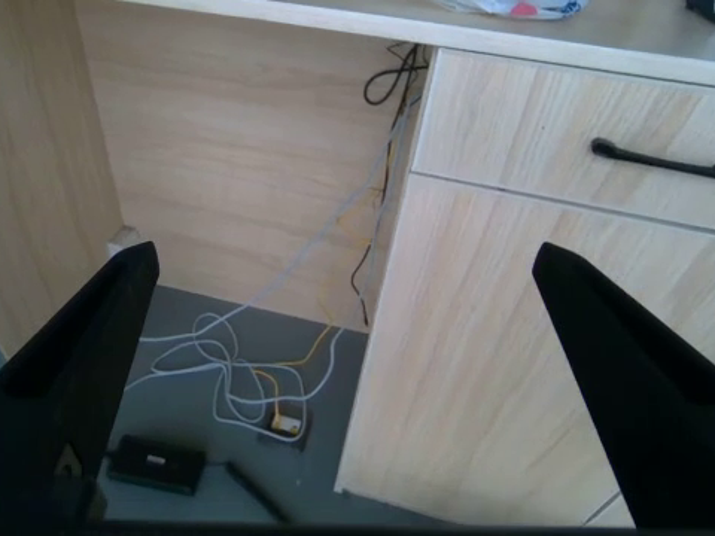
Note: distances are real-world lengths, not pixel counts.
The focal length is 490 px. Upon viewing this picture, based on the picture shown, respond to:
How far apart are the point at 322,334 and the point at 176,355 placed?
393 millimetres

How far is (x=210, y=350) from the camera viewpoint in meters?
1.281

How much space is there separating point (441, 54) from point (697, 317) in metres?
0.400

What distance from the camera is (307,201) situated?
1160 mm

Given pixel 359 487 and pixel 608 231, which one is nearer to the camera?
pixel 608 231

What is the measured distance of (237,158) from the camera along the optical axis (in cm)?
112.2

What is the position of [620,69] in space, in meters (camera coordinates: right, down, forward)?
(0.213, -0.162, 0.424)

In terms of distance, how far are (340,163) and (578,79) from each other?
687mm

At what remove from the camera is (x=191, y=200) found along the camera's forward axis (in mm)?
1224

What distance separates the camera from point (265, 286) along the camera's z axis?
1.358 metres

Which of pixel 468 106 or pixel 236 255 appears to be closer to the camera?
pixel 468 106

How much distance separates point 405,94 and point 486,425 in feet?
1.994

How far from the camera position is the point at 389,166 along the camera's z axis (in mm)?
1040

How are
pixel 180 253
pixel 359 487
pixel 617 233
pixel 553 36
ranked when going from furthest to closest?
pixel 180 253 → pixel 359 487 → pixel 617 233 → pixel 553 36

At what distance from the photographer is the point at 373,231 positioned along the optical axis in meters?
1.179

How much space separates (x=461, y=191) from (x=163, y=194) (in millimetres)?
937

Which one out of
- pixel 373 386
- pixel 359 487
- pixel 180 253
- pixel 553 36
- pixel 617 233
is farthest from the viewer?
pixel 180 253

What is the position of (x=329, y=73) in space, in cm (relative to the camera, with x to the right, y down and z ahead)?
(-5.8, -38.2, 96.8)

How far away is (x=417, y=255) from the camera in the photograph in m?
0.585

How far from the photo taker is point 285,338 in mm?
1332

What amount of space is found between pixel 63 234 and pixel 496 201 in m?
0.997

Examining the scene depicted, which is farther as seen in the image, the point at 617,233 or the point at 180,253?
the point at 180,253

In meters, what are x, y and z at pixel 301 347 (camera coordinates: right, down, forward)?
(-0.156, 0.213, 1.318)
